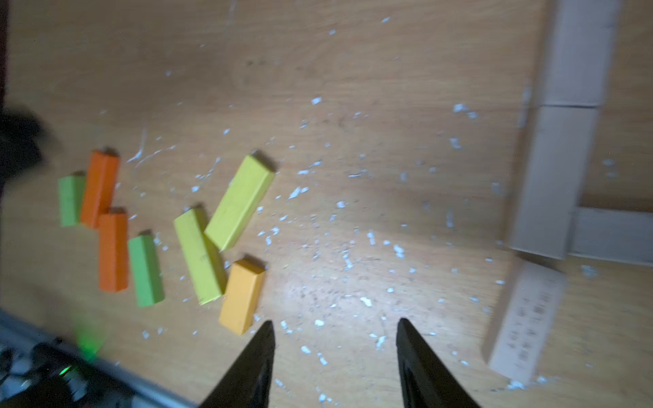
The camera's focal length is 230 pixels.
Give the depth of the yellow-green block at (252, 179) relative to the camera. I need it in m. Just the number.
0.212
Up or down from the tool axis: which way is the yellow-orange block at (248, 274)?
down
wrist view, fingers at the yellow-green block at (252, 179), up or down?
up
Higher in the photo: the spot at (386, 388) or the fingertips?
the fingertips
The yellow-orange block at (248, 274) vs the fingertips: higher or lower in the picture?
higher
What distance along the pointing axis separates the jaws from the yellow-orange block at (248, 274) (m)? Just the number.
0.101
